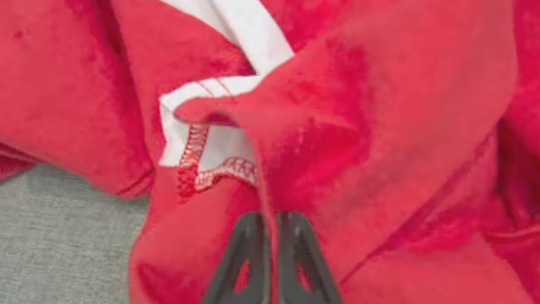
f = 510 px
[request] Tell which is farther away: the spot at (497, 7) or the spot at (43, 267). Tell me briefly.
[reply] The spot at (43, 267), it's more distant.
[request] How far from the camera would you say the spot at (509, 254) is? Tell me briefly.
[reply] The depth is 13.6 centimeters.
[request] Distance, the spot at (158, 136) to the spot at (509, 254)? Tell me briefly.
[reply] roughly 10.3 centimeters
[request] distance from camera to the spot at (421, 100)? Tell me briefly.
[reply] Looks like 11.5 centimeters.
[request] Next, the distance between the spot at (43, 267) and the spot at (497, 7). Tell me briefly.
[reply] Looks like 15.8 centimeters.
